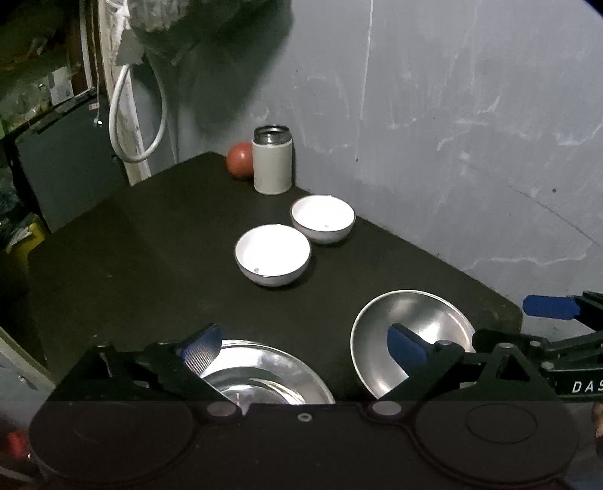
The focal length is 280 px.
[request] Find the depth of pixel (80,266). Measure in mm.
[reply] 330 mm.
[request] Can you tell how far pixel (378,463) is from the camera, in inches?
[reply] 1.6 in.
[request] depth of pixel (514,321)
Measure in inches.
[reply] 11.5 in.
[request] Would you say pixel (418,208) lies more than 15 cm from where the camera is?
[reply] Yes.
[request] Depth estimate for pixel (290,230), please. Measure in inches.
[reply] 13.5 in.
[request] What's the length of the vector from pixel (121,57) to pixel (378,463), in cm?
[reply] 65.7 cm.
